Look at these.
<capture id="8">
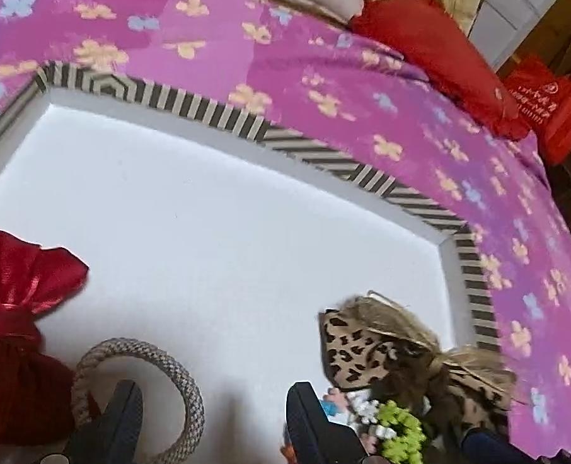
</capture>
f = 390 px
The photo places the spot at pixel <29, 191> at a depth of 177 mm.
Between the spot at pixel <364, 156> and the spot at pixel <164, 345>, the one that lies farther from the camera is the spot at pixel <364, 156>.
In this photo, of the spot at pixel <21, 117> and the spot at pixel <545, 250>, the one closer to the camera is the spot at pixel <21, 117>.
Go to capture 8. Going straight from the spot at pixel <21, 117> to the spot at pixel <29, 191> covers 49 mm.
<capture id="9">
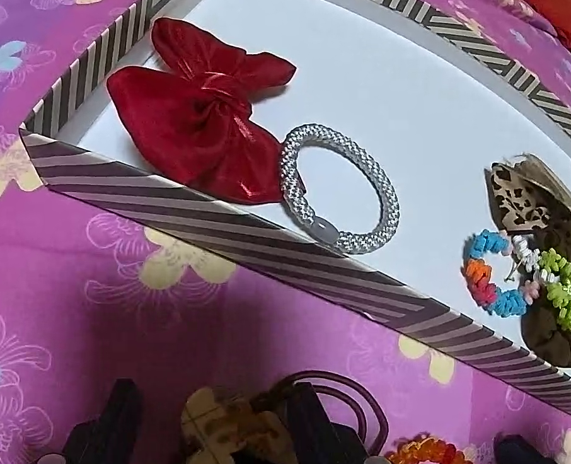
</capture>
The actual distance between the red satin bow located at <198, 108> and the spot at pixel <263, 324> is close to 83 mm.
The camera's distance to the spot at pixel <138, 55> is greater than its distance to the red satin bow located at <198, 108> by 30 mm.
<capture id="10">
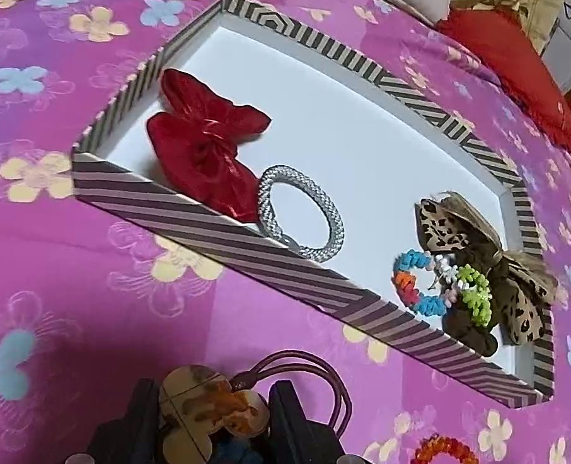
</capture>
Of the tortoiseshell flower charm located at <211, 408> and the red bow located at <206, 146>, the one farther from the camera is the red bow.
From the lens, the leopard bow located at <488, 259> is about 256 mm away.
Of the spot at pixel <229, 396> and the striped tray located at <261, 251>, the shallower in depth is the spot at pixel <229, 396>.
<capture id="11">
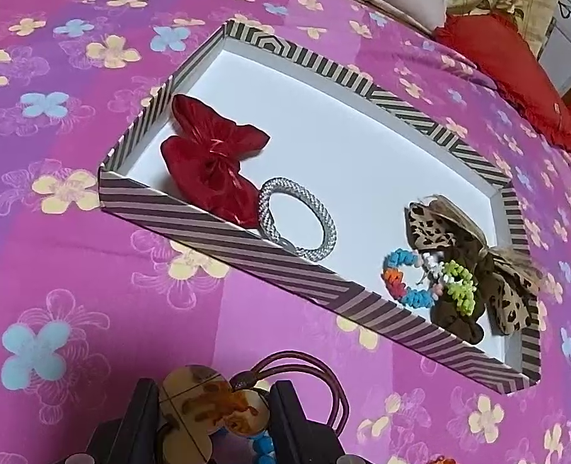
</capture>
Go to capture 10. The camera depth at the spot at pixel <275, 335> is 185 mm.
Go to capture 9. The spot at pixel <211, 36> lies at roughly 172 mm from the camera.
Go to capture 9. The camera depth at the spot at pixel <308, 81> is 201 mm.
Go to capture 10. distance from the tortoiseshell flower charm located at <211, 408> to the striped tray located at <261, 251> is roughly 78 mm
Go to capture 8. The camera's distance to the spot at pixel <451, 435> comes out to 210 mm.
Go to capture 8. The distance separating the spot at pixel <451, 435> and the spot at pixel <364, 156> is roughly 245 mm.
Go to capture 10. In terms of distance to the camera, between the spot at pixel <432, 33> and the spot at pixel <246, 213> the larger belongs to the spot at pixel <432, 33>.
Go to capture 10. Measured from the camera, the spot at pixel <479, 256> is 255 mm away.
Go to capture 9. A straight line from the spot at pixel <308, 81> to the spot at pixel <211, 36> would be 56 mm long.
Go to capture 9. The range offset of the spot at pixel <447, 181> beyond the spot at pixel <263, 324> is 61 mm.
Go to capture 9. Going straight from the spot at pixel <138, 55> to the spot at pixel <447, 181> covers 169 mm.
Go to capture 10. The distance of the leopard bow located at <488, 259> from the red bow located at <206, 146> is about 206 mm.
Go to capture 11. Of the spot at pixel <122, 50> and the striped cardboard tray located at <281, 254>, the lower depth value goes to the striped cardboard tray located at <281, 254>.
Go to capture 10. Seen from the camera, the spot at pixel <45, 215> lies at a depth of 164 mm.
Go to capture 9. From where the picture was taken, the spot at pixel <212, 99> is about 146 mm away.
